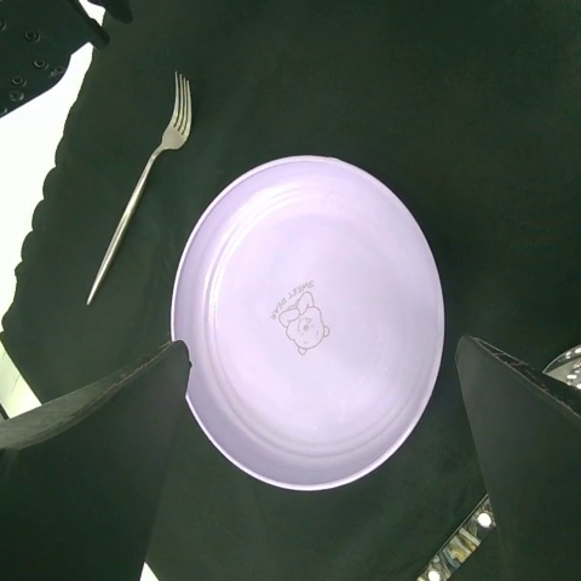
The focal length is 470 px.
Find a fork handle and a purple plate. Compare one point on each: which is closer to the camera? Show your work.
Fork handle: pixel (126, 217), depth ≈ 40.6 cm
Purple plate: pixel (306, 309), depth ≈ 30.2 cm
Depths: 30.2 < 40.6
Closer to the camera: purple plate
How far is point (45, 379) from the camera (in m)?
0.472
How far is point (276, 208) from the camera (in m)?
0.310
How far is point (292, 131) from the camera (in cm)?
31.8
